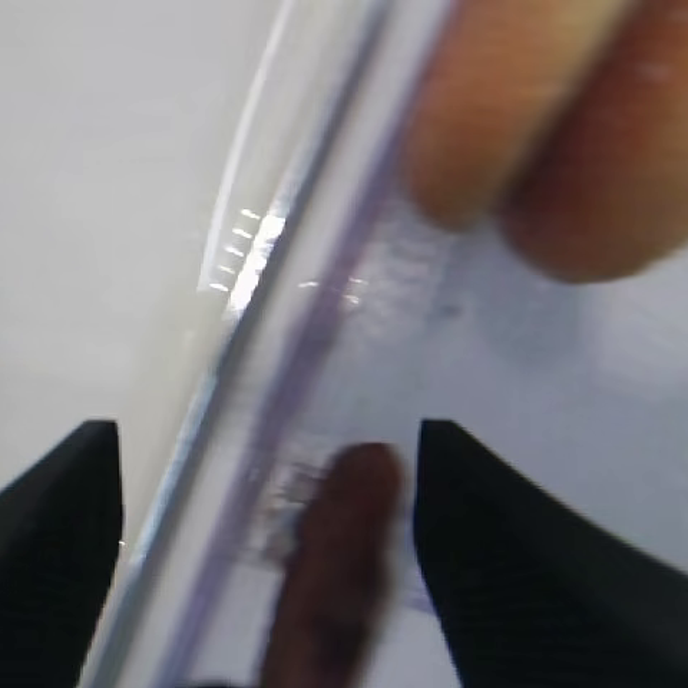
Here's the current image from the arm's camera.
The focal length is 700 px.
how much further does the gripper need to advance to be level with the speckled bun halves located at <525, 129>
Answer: 0.014 metres
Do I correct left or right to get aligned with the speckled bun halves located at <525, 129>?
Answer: Right
